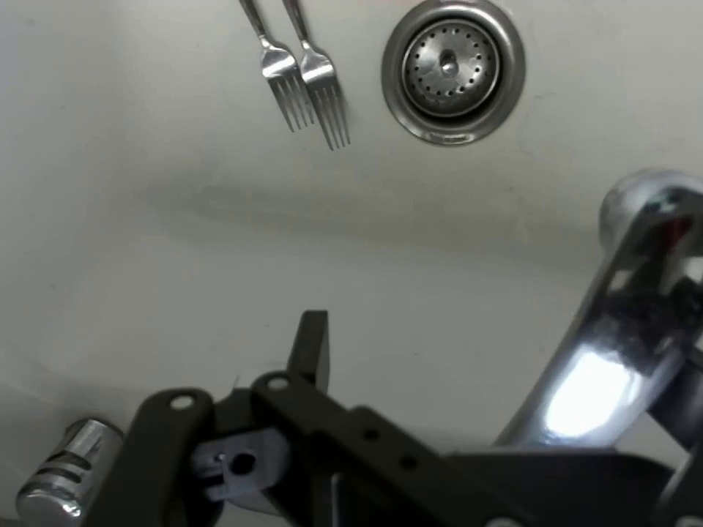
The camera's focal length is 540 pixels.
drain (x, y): x=453, y=69
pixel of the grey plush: not in the image
